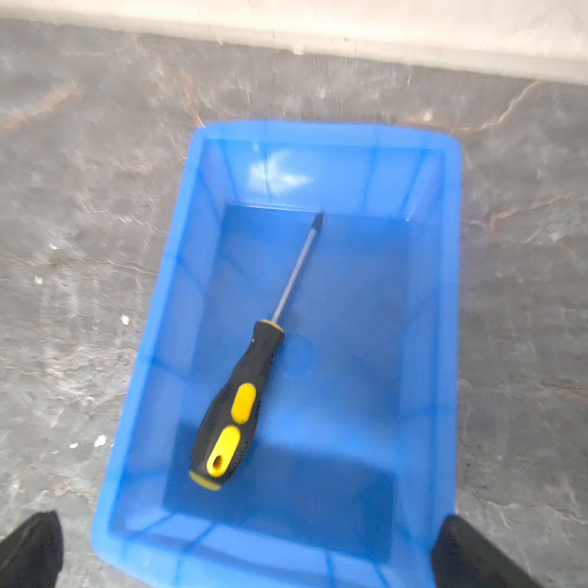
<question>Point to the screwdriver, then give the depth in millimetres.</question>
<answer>[238, 408], 193 mm</answer>
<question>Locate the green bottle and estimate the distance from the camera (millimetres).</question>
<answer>I don't see any green bottle in this image.</answer>
